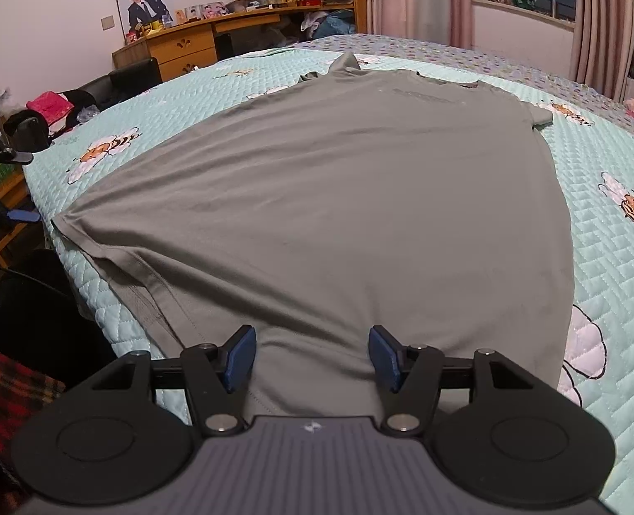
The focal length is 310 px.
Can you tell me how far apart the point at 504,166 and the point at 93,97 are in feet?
6.297

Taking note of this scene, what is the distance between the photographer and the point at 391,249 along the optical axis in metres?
0.199

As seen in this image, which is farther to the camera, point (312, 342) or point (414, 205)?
point (414, 205)

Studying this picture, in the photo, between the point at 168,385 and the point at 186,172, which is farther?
the point at 186,172

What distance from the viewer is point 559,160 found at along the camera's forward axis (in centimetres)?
29.6

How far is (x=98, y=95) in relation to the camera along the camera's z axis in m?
1.247

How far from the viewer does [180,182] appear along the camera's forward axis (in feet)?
0.948

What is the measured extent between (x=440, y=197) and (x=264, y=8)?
2271 millimetres

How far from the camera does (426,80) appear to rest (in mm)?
537

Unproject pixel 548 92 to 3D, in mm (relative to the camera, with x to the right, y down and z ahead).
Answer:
(694, -497, 631)

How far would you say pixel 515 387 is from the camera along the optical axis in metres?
0.065

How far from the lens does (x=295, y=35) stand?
80.36 inches

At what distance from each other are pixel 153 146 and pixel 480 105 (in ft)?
1.679

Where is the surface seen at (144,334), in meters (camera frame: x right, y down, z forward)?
(-0.110, 0.049, 0.171)

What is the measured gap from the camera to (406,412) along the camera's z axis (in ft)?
0.196

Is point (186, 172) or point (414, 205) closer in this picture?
point (414, 205)

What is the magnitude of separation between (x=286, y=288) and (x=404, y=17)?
248.9 cm

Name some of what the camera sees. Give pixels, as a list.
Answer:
- quilted bedspread [603, 278]
